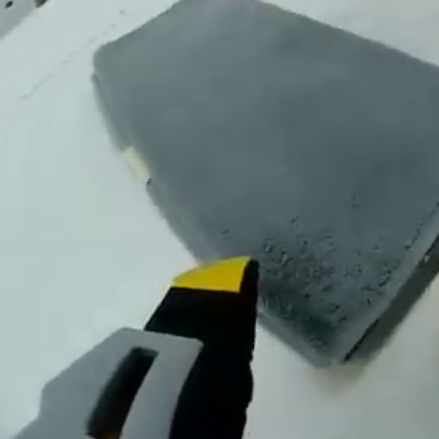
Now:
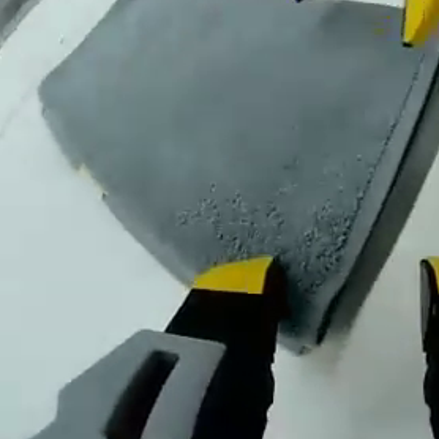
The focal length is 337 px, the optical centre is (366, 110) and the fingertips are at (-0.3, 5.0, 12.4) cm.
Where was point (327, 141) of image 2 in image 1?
[386, 190]
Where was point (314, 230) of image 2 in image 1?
[363, 264]
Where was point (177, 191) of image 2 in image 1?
[226, 197]
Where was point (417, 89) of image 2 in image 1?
out of view
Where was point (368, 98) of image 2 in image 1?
[426, 158]
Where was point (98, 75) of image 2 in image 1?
[158, 59]
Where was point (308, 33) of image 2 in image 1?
[379, 80]
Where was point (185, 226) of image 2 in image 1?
[230, 233]
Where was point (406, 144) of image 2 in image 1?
out of view
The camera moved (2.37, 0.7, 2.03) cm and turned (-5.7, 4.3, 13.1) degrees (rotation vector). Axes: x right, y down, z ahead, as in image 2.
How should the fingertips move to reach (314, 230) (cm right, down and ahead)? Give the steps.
In image 1: (363, 264)
Lens distortion: too large to triangulate
Depth: about 12.6 cm
Right of the camera: about -2.0 cm
Down from the camera: about 4.8 cm
From the fingertips = (right, down, depth) - fingertips = (-2.0, 4.8, 12.6) - (-0.3, 5.0, 12.4) = (-1.7, -0.2, 0.2) cm
Would the fingertips close on that exact spot? yes
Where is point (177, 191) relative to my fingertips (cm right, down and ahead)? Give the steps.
In image 1: (226, 197)
Lens distortion: too large to triangulate
Depth: about 14.5 cm
Right of the camera: about -9.4 cm
Down from the camera: about 4.1 cm
From the fingertips = (right, down, depth) - fingertips = (-9.4, 4.1, 14.5) - (-0.3, 5.0, 12.4) = (-9.1, -0.9, 2.1) cm
Would the fingertips close on that exact spot? no
